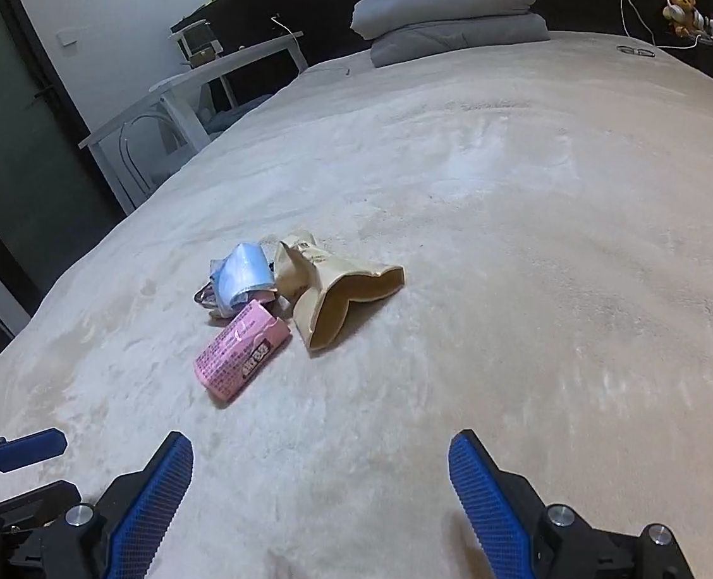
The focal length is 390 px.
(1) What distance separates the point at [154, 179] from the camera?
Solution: 1.428 metres.
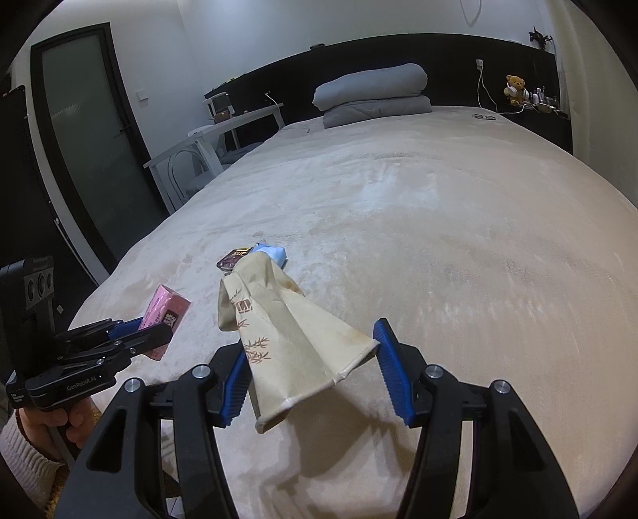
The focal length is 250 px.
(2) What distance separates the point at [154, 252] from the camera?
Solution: 0.486 metres.
